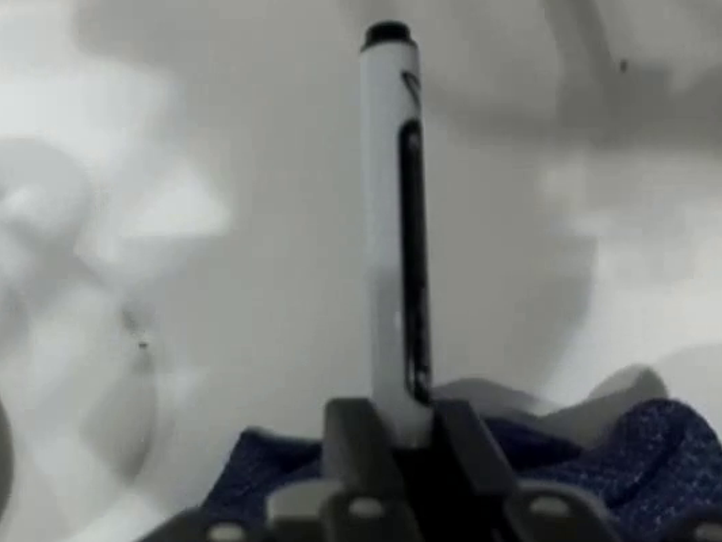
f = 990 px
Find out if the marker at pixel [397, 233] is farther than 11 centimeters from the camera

Yes.

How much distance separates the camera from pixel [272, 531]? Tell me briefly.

In this image, the depth of pixel [272, 531] is roughly 4.8 inches.

